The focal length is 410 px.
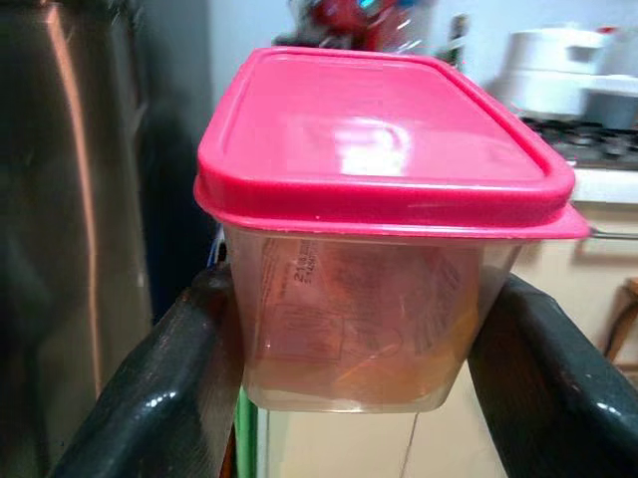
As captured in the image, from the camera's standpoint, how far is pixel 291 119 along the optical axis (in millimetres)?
84

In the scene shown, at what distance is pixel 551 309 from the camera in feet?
0.236

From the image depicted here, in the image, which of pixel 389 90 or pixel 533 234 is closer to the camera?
pixel 533 234

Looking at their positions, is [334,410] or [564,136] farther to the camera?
[564,136]

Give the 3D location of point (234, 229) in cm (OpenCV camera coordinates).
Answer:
(-1.3, -0.2, 6.2)

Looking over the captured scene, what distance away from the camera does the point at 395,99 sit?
0.324 ft

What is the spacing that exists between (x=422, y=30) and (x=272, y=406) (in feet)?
3.077

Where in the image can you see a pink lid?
(379, 160)

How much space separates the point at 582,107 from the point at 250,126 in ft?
3.366

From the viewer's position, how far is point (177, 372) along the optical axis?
0.060m

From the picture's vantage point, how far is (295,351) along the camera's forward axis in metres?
0.094

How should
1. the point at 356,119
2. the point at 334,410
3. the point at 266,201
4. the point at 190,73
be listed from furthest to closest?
1. the point at 190,73
2. the point at 334,410
3. the point at 356,119
4. the point at 266,201

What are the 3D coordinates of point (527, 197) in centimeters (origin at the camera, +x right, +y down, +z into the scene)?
(3.1, -0.6, 6.1)

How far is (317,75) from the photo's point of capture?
0.364 feet

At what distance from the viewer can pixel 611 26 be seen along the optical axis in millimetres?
939

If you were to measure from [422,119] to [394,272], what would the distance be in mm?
36

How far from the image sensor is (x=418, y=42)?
0.876m

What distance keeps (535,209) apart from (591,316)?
81.6 centimetres
